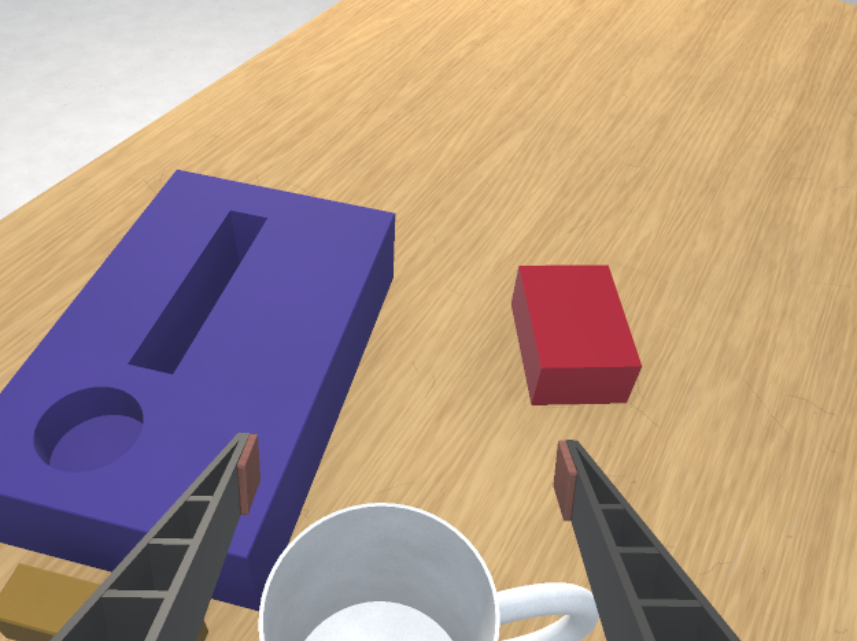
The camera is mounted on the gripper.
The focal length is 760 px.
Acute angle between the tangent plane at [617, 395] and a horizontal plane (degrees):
90°
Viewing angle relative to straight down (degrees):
43°
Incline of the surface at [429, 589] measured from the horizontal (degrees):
90°
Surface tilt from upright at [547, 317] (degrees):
90°
